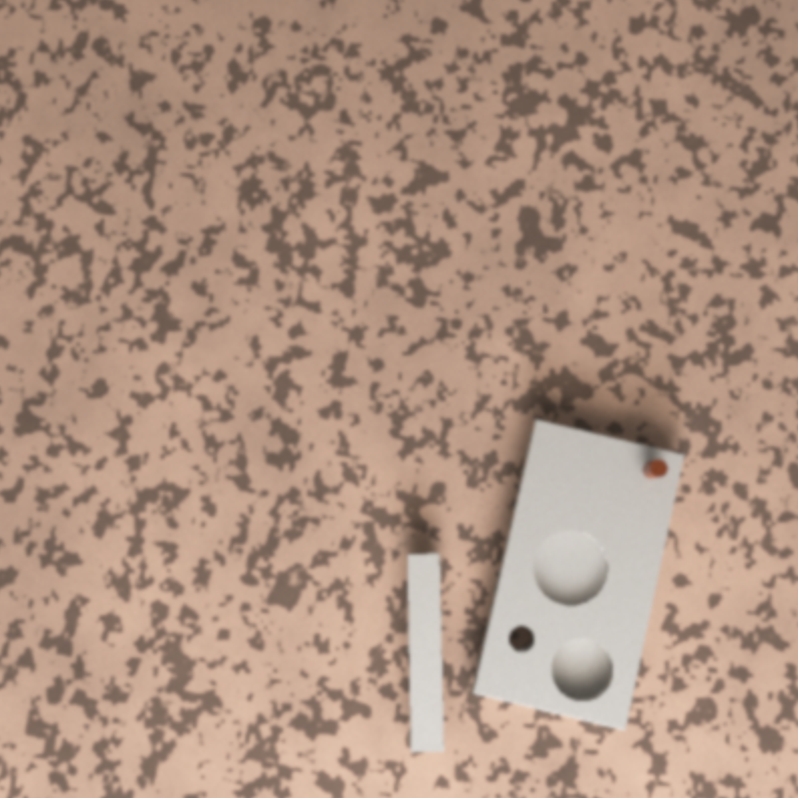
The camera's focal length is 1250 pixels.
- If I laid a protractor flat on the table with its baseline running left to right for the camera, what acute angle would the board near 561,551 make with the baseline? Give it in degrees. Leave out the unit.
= 76
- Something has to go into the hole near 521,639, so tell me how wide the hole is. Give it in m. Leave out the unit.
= 0.01
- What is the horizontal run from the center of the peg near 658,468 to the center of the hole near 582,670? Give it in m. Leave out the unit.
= 0.09
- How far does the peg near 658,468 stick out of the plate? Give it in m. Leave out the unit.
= 0.02
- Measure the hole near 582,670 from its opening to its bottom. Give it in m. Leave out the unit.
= 0.01
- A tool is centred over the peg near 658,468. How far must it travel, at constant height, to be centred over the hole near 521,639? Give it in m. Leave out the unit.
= 0.09
